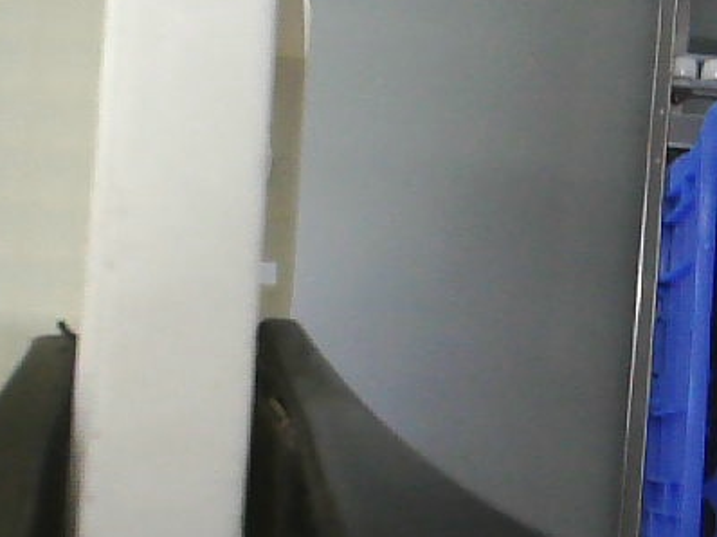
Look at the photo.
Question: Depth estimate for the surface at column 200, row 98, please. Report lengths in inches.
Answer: 3.5 in.

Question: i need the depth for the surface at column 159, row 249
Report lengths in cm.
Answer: The camera is 8.8 cm from the surface at column 159, row 249.

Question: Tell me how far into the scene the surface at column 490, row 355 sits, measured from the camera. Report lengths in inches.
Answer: 42.8 in.

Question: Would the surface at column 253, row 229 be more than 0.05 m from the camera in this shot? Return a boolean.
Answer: true

